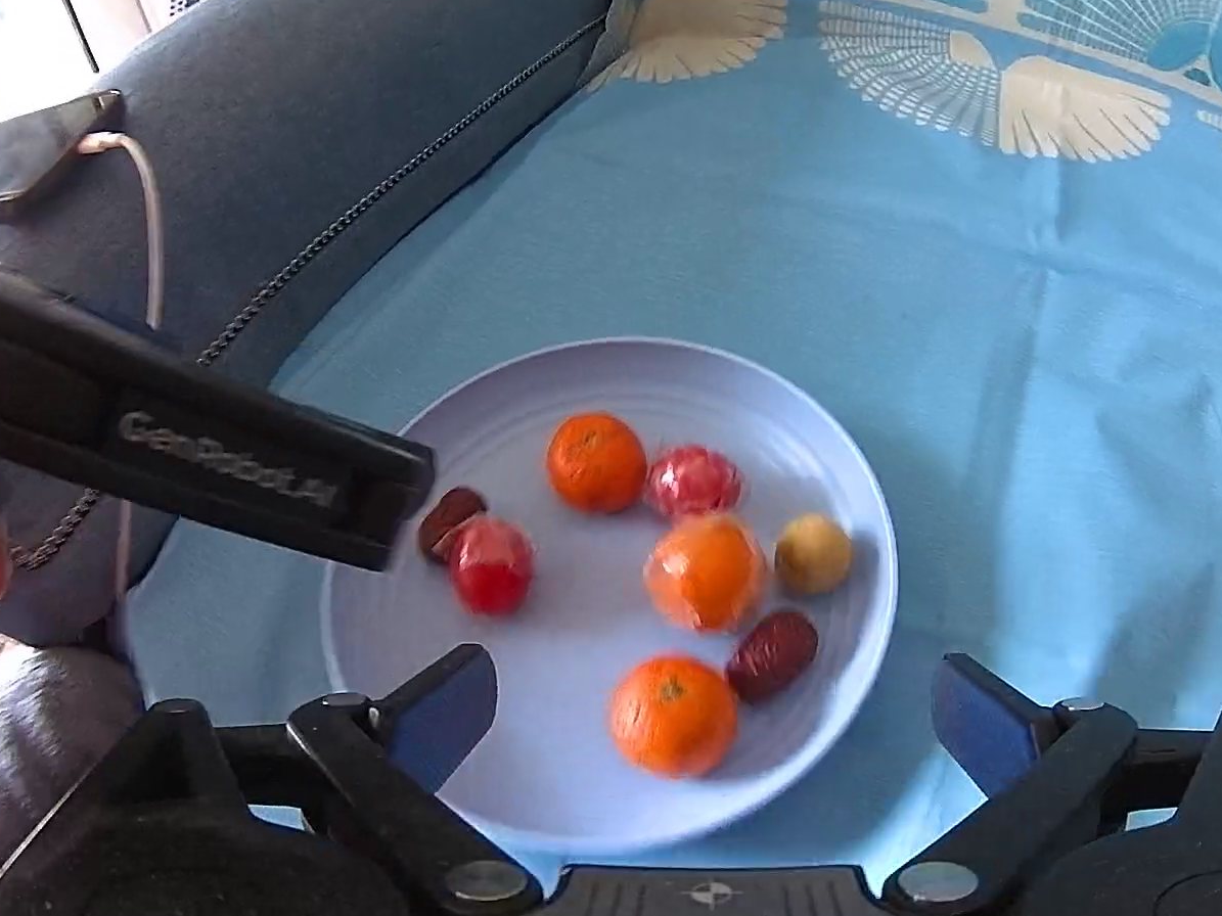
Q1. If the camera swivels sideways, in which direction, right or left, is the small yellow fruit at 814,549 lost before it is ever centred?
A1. left

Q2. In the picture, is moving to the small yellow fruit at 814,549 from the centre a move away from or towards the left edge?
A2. away from

